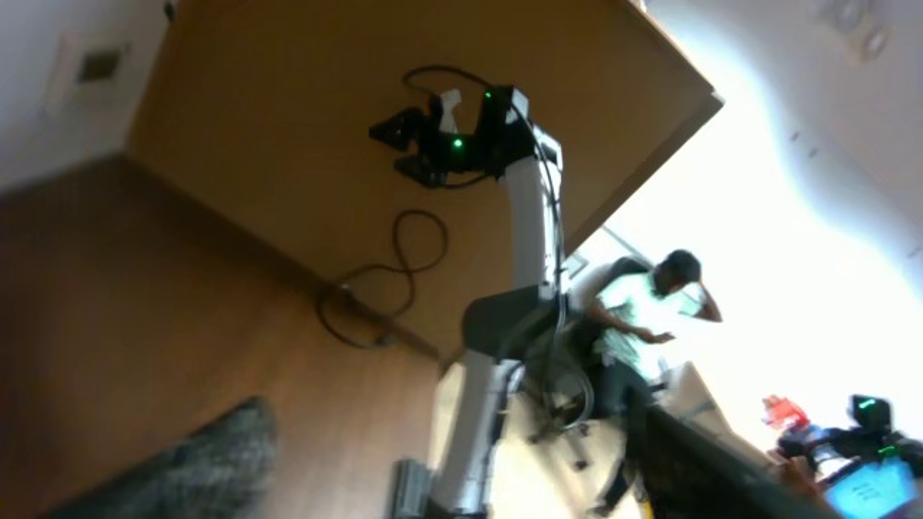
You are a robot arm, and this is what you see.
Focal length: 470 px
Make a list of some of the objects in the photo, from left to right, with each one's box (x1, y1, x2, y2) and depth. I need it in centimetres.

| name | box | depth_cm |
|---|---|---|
| white wall outlet | [45, 35, 131, 117] | 70.3 |
| red object | [764, 395, 811, 428] | 338.4 |

